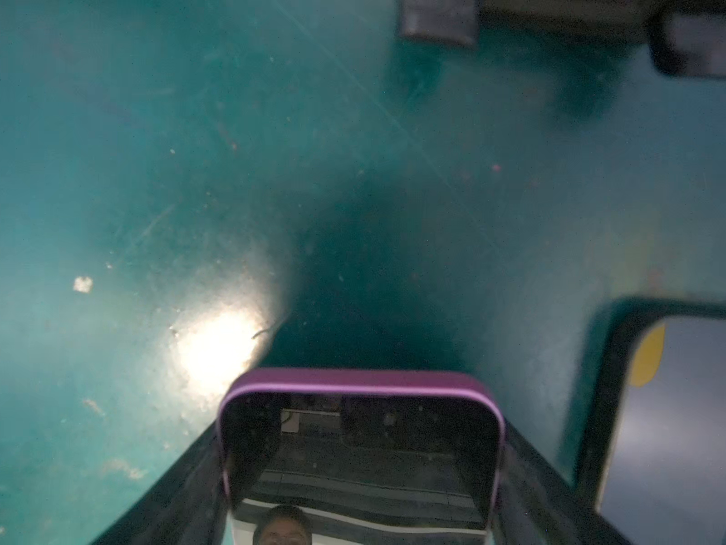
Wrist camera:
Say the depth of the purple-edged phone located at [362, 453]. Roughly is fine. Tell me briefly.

8 cm or so.

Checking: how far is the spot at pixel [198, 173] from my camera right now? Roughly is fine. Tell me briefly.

8 cm, roughly.

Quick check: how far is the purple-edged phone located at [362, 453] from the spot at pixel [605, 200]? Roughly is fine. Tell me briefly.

About 9 cm, straight-line.

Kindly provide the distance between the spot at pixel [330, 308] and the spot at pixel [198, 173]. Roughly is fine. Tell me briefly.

Best guess: 5 cm.

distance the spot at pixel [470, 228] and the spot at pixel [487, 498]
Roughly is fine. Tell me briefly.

About 7 cm apart.

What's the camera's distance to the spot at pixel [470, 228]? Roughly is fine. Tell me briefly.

8 cm.

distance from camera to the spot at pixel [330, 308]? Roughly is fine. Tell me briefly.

Close to 9 cm.

